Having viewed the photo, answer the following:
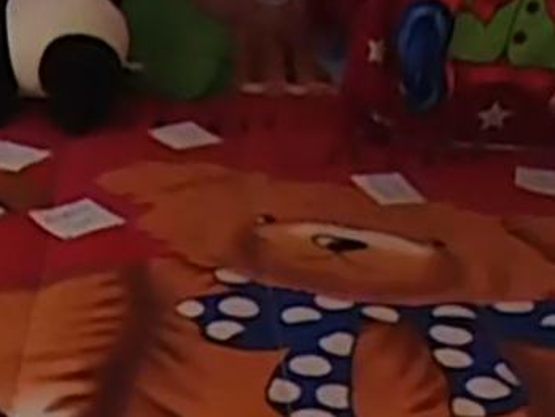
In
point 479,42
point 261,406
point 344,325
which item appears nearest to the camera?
point 261,406

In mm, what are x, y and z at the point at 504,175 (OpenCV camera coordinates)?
(298, -43, 1463)

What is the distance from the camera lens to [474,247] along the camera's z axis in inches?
49.82

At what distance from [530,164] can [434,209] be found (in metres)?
0.22

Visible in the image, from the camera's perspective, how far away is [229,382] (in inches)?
38.39

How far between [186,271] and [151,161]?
0.26 metres

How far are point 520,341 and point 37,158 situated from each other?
61.3 cm

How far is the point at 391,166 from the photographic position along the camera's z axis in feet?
4.80

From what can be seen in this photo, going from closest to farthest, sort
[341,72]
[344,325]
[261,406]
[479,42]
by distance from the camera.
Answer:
[261,406]
[344,325]
[479,42]
[341,72]

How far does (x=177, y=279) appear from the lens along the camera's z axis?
1.13m

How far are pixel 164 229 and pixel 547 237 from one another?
1.486ft

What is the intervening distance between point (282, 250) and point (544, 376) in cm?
32.3

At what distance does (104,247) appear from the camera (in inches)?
47.64

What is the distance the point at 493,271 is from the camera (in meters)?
1.22

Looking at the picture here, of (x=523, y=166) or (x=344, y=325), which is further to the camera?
(x=523, y=166)

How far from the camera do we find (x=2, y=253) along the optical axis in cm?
120.2

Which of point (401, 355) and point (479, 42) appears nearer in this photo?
point (401, 355)

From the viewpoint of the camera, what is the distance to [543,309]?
45.27 inches

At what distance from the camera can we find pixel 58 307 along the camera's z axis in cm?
103.3

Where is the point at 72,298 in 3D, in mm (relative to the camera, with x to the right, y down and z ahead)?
(-193, 85, 1055)

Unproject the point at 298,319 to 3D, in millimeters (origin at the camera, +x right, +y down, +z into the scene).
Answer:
(20, 108, 1089)

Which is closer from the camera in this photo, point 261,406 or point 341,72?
point 261,406

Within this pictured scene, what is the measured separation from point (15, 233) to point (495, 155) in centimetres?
65.2
